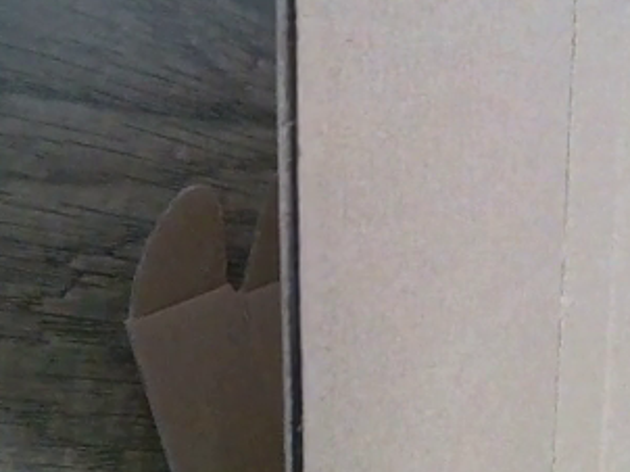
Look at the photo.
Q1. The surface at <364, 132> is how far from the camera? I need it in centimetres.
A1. 16 centimetres

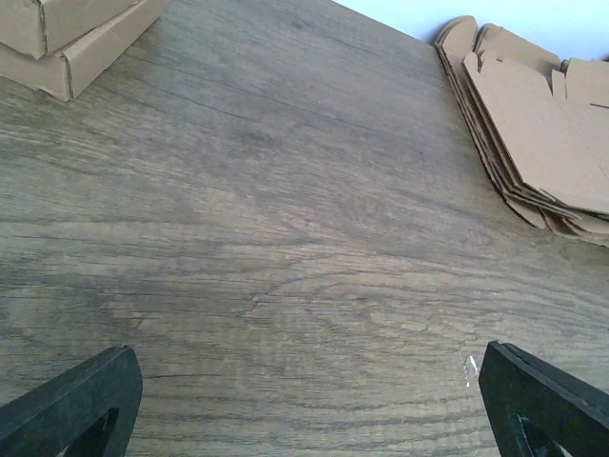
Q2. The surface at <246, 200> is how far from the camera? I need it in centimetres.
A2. 25 centimetres

